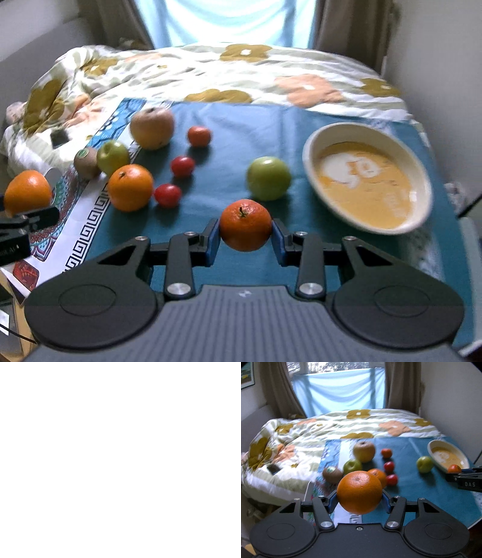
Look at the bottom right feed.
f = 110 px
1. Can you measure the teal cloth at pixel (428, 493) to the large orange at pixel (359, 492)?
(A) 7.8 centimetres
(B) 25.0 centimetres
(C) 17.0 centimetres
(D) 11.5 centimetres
B
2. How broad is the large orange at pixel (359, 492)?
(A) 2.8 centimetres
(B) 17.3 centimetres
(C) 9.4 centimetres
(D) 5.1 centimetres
D
